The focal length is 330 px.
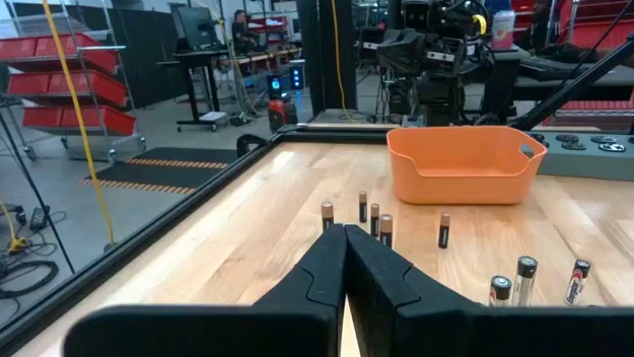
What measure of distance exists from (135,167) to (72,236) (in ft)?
4.159

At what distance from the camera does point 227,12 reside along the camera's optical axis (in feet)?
14.528

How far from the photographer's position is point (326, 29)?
414.3 centimetres

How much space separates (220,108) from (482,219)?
486.9cm

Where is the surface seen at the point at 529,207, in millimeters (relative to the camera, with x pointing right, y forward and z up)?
(300, 458, -41)

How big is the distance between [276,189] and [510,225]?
1.190 feet

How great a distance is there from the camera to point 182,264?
397 millimetres

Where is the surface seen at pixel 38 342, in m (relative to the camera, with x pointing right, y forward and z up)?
(-0.256, 0.300, -0.150)

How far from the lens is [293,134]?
32.96 inches

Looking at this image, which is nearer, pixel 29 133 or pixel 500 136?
pixel 500 136

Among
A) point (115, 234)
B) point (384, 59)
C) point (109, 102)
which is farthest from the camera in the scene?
point (109, 102)

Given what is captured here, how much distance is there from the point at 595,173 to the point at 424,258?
1.247ft

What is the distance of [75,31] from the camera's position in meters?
3.159

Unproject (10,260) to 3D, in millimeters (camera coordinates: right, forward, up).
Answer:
(-1806, 1933, -481)

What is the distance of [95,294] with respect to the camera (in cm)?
35.5

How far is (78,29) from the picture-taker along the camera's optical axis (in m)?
3.259

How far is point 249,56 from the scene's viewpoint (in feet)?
14.315

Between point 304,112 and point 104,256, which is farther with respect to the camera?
point 304,112

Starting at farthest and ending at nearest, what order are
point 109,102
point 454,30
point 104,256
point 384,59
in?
point 109,102, point 454,30, point 384,59, point 104,256

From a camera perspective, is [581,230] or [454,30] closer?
[581,230]

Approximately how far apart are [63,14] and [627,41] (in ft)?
13.984

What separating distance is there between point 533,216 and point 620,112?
146.1cm

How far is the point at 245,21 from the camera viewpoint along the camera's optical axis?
4319 mm
